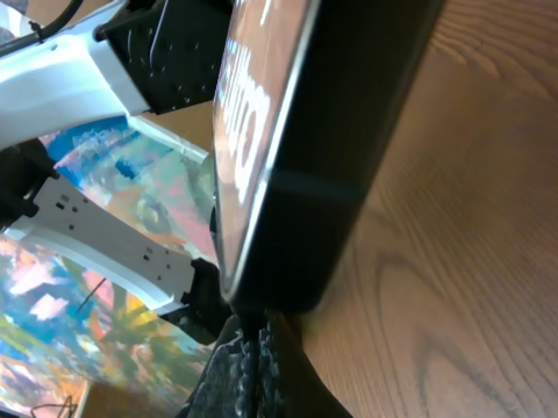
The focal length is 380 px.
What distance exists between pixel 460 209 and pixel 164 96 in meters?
0.289

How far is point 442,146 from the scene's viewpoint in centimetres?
43.2

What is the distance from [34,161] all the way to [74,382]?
1.484 m

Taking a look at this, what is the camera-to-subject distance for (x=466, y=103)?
16.95 inches

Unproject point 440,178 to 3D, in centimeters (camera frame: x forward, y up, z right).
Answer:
(41.3, 3.3, 16.8)

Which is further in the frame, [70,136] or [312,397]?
[70,136]

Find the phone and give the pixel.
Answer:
[343,138]

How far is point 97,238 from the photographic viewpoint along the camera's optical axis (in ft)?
1.231

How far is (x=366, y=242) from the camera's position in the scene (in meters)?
0.463

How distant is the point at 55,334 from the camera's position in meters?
1.308

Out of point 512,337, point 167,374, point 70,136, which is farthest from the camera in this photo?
point 167,374

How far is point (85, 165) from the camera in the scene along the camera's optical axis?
954 mm

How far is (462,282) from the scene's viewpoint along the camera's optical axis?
0.338 metres

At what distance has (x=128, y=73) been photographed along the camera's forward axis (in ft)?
0.789

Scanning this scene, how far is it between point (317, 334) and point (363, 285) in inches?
3.37

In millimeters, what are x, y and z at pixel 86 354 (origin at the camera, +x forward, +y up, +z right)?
(1387, -563, -741)

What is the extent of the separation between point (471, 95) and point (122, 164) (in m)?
0.823

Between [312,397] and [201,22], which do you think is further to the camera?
[201,22]
